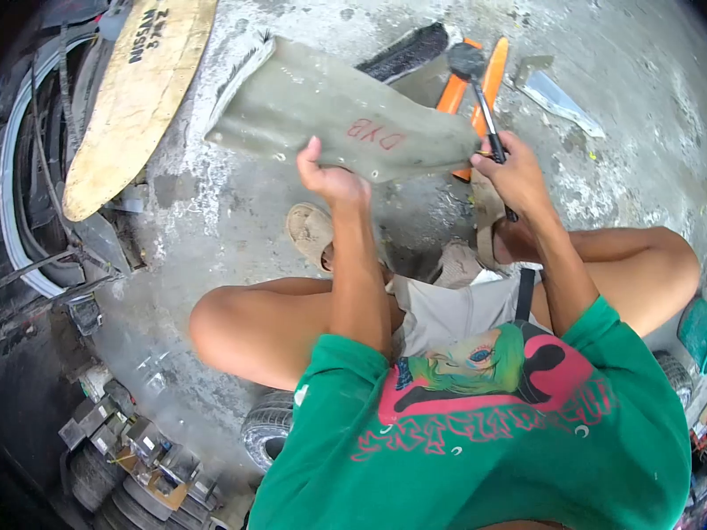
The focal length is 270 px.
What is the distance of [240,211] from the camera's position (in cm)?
74.4

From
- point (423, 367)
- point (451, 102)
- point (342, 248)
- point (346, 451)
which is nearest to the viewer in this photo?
point (346, 451)

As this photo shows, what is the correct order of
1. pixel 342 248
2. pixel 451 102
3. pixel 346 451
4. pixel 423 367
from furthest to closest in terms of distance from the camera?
pixel 451 102
pixel 342 248
pixel 423 367
pixel 346 451

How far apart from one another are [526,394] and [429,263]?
469 mm

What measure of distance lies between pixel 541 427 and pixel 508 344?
0.137 meters

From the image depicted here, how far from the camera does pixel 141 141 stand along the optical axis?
22.41 inches

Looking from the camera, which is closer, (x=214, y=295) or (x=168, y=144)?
(x=214, y=295)

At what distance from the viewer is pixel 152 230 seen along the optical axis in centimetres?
84.0

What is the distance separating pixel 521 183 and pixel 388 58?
0.438 meters

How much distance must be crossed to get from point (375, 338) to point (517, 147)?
309 mm

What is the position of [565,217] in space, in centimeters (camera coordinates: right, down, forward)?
(54.4, -13.3, 53.9)

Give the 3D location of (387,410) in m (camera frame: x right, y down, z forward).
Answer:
(0.036, 0.161, 0.267)

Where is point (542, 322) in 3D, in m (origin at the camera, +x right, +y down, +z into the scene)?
(0.292, 0.086, 0.339)

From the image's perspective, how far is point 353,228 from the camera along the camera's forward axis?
342 mm

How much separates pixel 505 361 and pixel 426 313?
16.3 centimetres

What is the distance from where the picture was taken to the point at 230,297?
0.363m

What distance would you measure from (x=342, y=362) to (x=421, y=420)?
0.435 ft

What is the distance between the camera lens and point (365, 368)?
1.044 ft

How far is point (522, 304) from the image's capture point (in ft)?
1.179

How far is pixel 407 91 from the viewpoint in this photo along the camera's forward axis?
52.8 centimetres

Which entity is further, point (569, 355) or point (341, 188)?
point (341, 188)

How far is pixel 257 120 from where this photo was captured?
0.907ft
